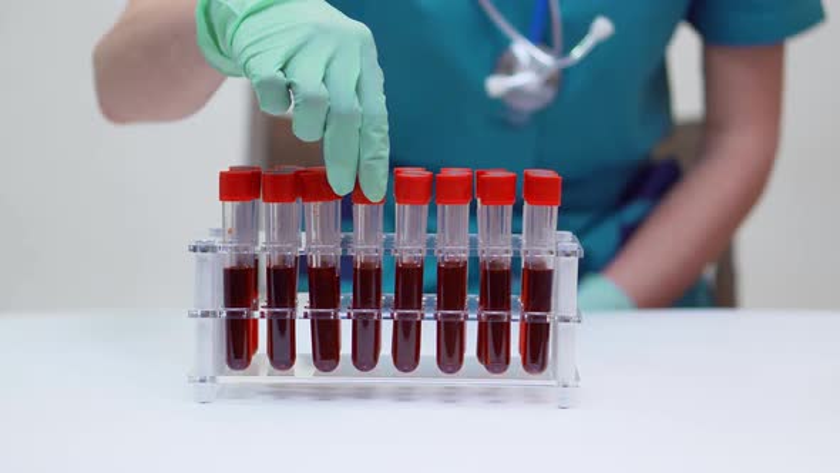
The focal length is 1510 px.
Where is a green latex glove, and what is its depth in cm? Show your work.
Pixel: (602, 295)
Endpoints: (580, 289), (635, 305)
Apparent size = √((635 - 580)² + (305 - 289)²) = 57 px
Real size ≈ 3.9 cm
Depth = focal length · real size / apparent size = 1510 · 3.9 / 57 = 103.3 cm
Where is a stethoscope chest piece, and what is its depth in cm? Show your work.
Pixel: (533, 87)
Endpoints: (511, 43), (541, 108)
Apparent size = √((541 - 511)² + (108 - 43)²) = 72 px
Real size ≈ 4.7 cm
Depth = focal length · real size / apparent size = 1510 · 4.7 / 72 = 98.6 cm
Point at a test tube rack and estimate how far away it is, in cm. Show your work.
Pixel: (385, 372)
Endpoints: (194, 338), (573, 344)
Apparent size = √((573 - 194)² + (344 - 338)²) = 379 px
Real size ≈ 18.9 cm
Depth = focal length · real size / apparent size = 1510 · 18.9 / 379 = 75.3 cm
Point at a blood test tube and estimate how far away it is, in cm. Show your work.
Pixel: (538, 267)
Endpoints: (533, 373), (543, 170)
Apparent size = √((543 - 533)² + (373 - 170)²) = 203 px
Real size ≈ 10.1 cm
Depth = focal length · real size / apparent size = 1510 · 10.1 / 203 = 75.1 cm
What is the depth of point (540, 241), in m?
0.751
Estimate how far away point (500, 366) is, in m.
0.762
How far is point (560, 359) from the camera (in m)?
0.752
